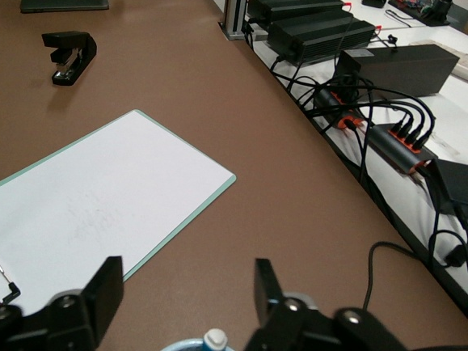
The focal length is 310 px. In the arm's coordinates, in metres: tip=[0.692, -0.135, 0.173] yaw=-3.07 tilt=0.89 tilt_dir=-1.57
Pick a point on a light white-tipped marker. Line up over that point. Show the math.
Light white-tipped marker: pixel (215, 340)
Going straight down, the gripper lands: below the image
Offset right in the image ~ 0.018 m
Offset up in the image ~ -0.017 m (as if seen from straight overhead; perspective puts the point's pixel above the landing spot)
Image right, in the arm's axes = (cos(yaw), sin(yaw)) = (cos(-3.07), sin(-3.07)) = (-0.997, -0.072)
Image up, in the arm's axes = (-sin(yaw), cos(yaw)) = (0.072, -0.997)
Move = offset right * image right + offset up * image up = 0.018 * (-0.997, -0.072) + (-0.017) * (0.072, -0.997) = (-0.019, 0.016) m
Target = tip + move = (0.692, -0.135) + (-0.019, 0.016) = (0.673, -0.119) m
Length of the move = sqrt((-0.019)**2 + 0.016**2) = 0.025 m
Lined up already (within 0.02 m)? 0.025 >= 0.02, so no
